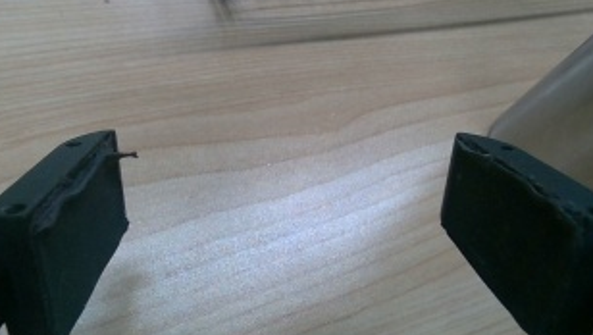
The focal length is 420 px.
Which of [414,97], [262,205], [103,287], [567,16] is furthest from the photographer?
[567,16]

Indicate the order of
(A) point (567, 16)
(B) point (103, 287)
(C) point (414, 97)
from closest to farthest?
(B) point (103, 287)
(C) point (414, 97)
(A) point (567, 16)

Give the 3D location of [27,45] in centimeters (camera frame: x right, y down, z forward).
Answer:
(-10.5, -4.8, 15.3)

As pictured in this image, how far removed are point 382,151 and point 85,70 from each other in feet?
0.40

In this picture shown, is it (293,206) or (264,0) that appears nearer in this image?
(293,206)

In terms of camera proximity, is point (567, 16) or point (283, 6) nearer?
point (283, 6)

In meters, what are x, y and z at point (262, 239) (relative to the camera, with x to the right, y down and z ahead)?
(-0.011, 0.024, 0.139)

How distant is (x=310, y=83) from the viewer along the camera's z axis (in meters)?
0.18

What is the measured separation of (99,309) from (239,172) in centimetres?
6.3

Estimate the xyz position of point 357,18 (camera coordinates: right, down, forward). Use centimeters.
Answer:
(3.0, -7.5, 21.2)

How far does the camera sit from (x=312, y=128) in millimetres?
169

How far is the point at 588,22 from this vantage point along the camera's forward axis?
26.7 centimetres

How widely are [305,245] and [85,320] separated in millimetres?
70

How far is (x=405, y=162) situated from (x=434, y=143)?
0.02m

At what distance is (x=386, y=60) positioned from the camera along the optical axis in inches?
7.92

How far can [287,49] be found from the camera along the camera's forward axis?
18.8 centimetres

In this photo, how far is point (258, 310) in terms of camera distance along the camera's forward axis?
127 mm

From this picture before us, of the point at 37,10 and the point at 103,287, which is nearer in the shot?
the point at 103,287

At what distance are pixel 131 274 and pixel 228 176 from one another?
0.151 feet

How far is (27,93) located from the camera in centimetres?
14.2

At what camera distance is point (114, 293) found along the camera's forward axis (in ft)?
0.39

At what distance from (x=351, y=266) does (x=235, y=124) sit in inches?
2.64

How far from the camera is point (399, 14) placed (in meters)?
0.22
